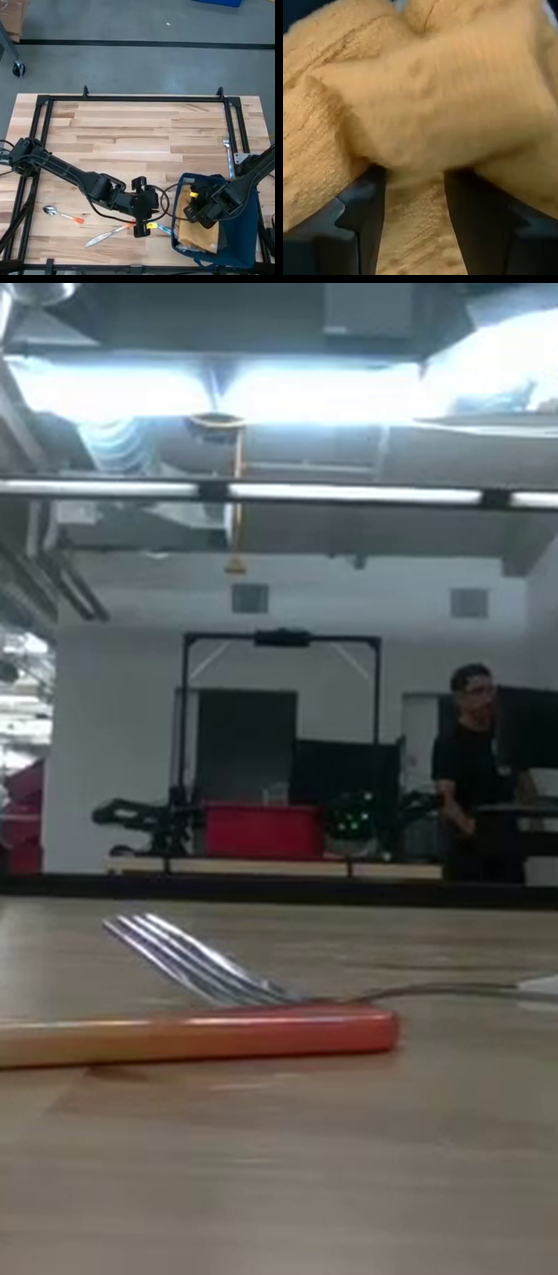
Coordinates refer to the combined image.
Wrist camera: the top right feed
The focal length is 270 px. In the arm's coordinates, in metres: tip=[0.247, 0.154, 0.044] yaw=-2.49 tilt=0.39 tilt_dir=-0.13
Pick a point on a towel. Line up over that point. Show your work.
Towel: at (444, 104)
Where the gripper would land: (419, 175)
Gap right in the image ≈ 0.012 m
Gap up in the image ≈ 0.029 m
Image right, in the arm's axes = (cos(yaw), sin(yaw)) = (cos(-2.49), sin(-2.49)) = (-0.795, -0.606)
Image up, in the arm's axes = (-sin(yaw), cos(yaw)) = (0.606, -0.795)
Move = gap right × image right + gap up × image up = 0.012 × (-0.795, -0.606) + 0.029 × (0.606, -0.795) = (0.008, -0.030) m
Target = tip + move = (0.247, 0.154) + (0.008, -0.030) = (0.255, 0.124) m
Length of the move = √(0.008² + (-0.030)²) = 0.031 m
Already lined up (within 0.02 m)? 0.031 ≥ 0.02, so no
